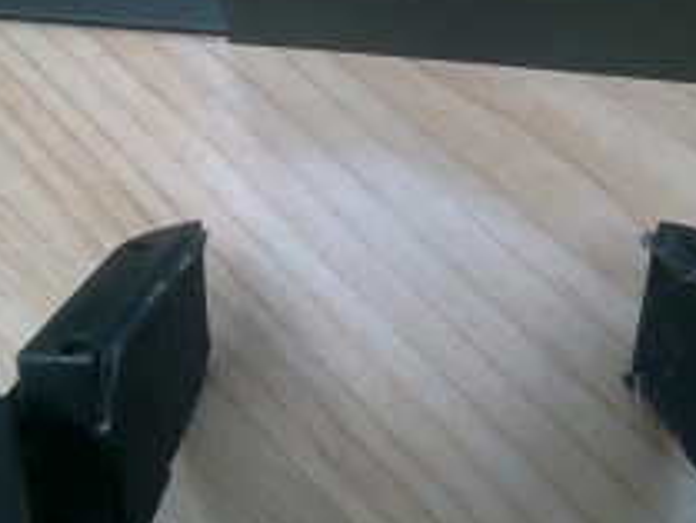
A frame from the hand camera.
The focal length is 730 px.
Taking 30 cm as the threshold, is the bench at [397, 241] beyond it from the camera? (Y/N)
N

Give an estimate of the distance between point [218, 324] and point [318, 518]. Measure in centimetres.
3.2

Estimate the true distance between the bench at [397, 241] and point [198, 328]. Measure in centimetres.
3.9

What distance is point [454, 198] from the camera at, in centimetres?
12.0

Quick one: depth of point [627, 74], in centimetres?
13.1

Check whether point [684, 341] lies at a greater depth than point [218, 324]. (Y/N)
N

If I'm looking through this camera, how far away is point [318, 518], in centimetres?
9.7

